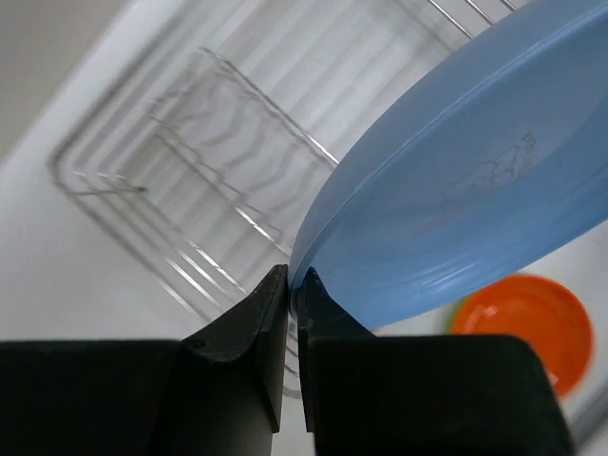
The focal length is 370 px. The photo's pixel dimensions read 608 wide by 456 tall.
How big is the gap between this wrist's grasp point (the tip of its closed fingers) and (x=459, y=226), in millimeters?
103

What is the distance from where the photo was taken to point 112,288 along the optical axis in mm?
429

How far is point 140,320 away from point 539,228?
1.337 ft

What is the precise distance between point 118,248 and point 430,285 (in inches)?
14.05

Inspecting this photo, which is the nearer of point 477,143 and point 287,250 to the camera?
point 477,143

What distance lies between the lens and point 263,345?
76 mm

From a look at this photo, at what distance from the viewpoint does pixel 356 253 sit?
0.173 metres

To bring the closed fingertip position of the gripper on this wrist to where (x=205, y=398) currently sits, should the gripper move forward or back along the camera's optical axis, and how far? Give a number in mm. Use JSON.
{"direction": "back", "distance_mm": 102}

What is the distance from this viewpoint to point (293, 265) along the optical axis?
4.94 inches

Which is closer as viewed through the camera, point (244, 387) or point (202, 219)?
point (244, 387)

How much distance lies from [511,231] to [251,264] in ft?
0.926

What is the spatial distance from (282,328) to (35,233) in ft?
1.432

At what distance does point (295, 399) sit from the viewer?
433 mm

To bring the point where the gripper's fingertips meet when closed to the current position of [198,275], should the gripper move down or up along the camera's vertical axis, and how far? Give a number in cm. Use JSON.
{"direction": "down", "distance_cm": 3.2}

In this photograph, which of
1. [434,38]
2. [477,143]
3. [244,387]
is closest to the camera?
[244,387]

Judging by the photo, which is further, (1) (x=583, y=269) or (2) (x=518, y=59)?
(1) (x=583, y=269)

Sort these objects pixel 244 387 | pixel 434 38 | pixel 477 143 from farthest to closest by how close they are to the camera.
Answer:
pixel 434 38 > pixel 477 143 > pixel 244 387

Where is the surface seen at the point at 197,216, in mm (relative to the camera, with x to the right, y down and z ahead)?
(-125, -20, 422)

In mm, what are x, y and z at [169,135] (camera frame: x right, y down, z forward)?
(-154, -110, 416)

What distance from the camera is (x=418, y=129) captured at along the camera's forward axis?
85mm

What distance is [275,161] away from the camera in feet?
1.370

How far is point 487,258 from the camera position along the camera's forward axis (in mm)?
219

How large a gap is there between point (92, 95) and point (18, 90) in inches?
2.88

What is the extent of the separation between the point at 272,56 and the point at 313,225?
1.184 feet

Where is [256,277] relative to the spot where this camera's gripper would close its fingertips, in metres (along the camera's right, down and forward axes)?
(-0.051, 0.035, 0.276)

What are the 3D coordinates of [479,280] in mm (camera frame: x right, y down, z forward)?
(105, 29, 226)

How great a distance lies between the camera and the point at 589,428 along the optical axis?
1.405 feet
